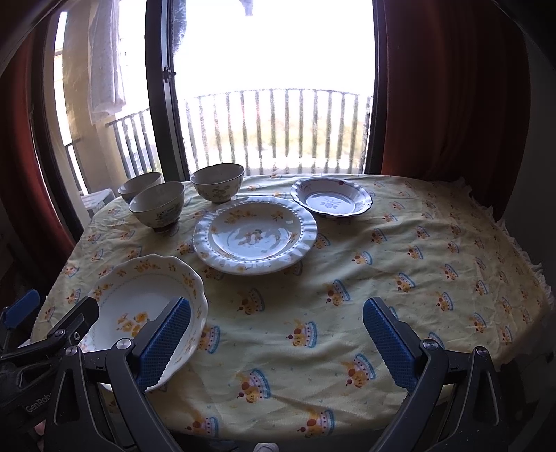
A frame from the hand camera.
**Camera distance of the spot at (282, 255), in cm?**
29.4 cm

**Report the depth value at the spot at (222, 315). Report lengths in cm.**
25.5 cm

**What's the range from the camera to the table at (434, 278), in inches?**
11.1 in

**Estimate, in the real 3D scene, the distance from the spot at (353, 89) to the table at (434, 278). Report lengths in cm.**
67.6 cm

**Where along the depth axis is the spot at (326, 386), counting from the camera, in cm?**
18.2 cm

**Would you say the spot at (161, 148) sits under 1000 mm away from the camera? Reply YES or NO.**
YES

